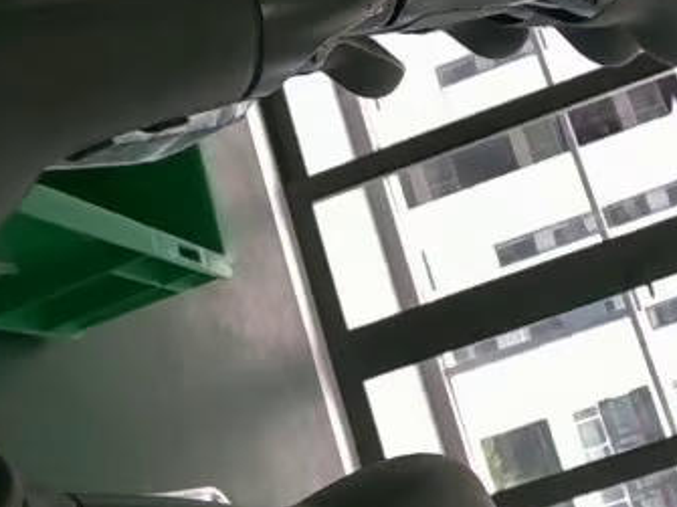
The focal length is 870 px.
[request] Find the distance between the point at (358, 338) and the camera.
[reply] 2.333 metres.
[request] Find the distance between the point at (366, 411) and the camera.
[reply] 2.279 metres.
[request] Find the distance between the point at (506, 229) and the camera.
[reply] 2.266 metres.
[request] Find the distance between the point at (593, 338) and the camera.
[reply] 2.121 metres.
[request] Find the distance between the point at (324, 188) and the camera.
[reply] 2.426 metres.
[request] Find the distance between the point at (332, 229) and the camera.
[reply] 2.444 metres.
